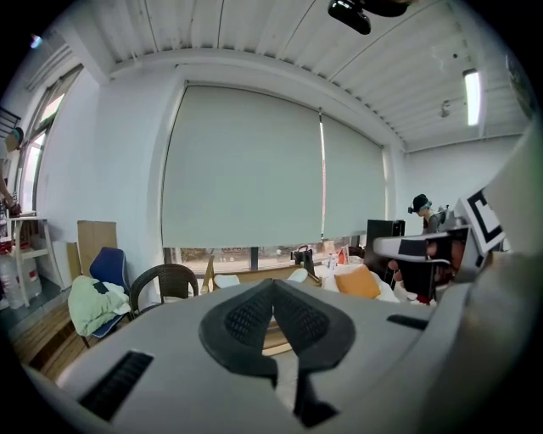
1. Point x=370, y=163 further away than point x=313, y=194? (Y/N)
Y
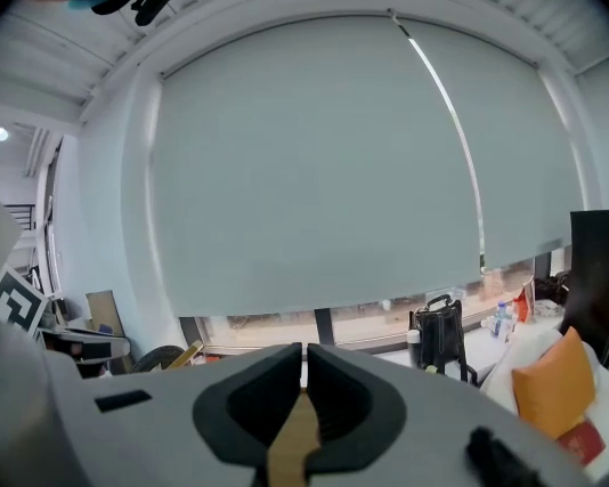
2. Point x=383, y=160 further away than point x=161, y=260? (Y/N)
N
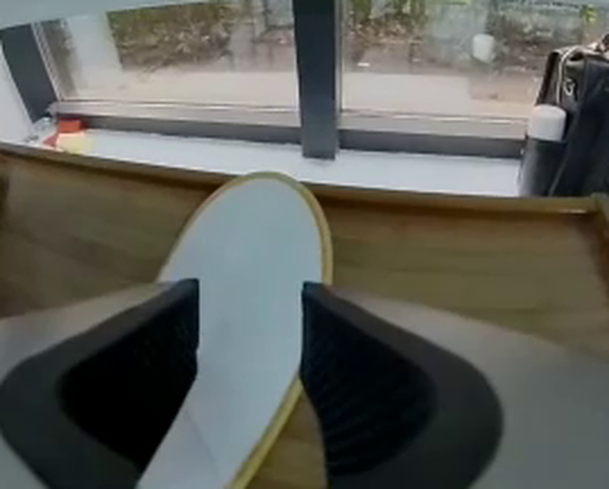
3. Point x=12, y=306 further away than point x=268, y=426? (Y/N)
Y
